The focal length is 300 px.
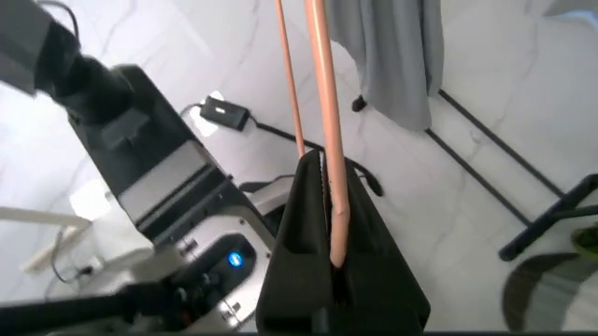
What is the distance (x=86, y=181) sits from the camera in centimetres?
138.7

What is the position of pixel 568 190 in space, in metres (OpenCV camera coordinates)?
(0.886, 0.075, 0.968)

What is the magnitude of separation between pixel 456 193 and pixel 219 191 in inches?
35.36

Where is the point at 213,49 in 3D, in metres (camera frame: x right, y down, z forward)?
(-0.396, -0.564, 1.435)

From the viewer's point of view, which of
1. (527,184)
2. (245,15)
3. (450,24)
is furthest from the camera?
(245,15)

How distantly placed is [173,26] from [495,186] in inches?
62.65

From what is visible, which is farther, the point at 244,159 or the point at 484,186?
the point at 244,159

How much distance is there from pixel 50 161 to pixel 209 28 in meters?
1.011

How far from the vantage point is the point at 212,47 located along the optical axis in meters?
1.439

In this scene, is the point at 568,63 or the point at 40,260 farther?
the point at 40,260

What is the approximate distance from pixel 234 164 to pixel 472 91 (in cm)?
97.6

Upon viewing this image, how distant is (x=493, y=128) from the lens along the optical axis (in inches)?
42.23

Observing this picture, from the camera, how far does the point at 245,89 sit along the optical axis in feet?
4.459

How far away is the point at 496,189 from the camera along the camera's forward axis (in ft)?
3.356

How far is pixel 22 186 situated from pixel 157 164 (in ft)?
4.875

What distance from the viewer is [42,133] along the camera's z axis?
1502mm

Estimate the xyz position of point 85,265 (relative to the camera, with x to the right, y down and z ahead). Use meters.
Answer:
(-0.910, 0.421, 1.287)

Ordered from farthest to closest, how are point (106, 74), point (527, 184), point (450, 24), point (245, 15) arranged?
point (245, 15) > point (450, 24) > point (527, 184) > point (106, 74)

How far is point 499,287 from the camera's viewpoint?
0.955 m

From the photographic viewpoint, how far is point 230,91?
136.5 cm

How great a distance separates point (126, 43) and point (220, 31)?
50.4 cm

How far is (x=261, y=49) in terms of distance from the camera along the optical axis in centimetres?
139.5
